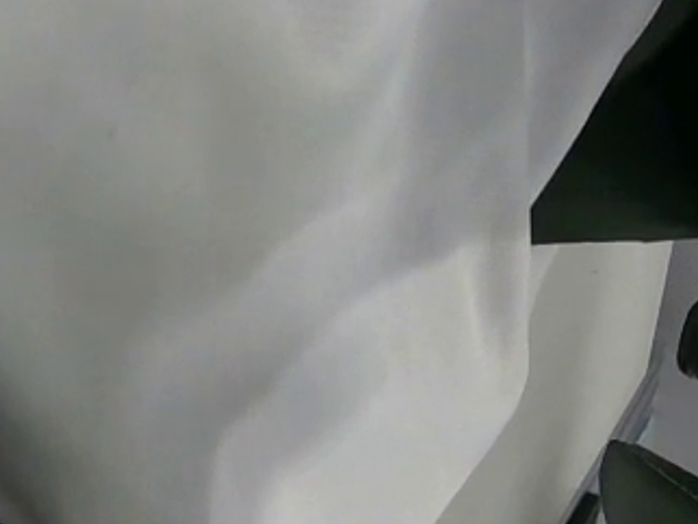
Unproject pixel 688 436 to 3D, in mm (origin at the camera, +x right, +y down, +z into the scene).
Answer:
(312, 160, 763)

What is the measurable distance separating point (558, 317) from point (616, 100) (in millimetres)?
175

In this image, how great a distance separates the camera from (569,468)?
503 millimetres

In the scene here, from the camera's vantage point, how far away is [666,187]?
9.76 inches

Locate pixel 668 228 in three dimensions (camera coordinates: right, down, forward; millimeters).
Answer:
(94, -10, 252)

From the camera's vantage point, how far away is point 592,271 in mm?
434

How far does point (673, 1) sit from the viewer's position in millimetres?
232

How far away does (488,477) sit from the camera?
13.97 inches

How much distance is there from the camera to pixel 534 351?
36.9 cm

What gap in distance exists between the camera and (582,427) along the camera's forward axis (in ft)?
1.664

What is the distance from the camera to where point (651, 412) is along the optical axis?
770 millimetres

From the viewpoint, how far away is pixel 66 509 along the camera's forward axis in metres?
0.113

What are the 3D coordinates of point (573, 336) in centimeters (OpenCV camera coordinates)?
(11.4, 3.8, 43.0)

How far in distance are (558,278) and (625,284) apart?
0.525 feet
